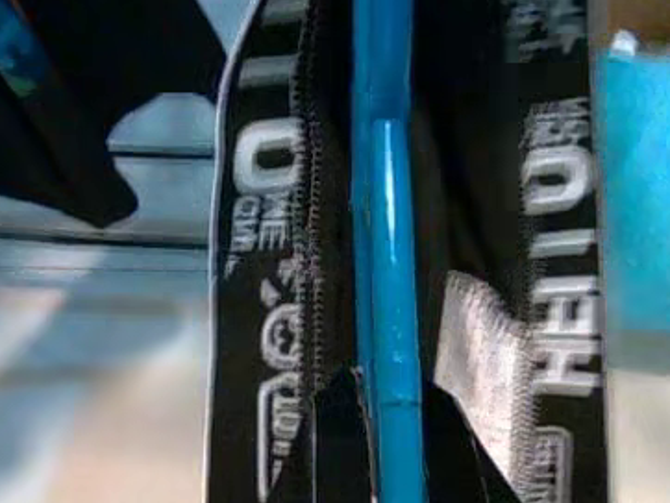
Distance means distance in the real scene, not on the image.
The point at (36, 470) and the point at (30, 487) are 19 millimetres apart.
In the comparison between the point at (78, 439) and the point at (482, 474), the closer to the camera is the point at (482, 474).
Between the point at (87, 298) and the point at (224, 320), the one closer to the camera is the point at (224, 320).
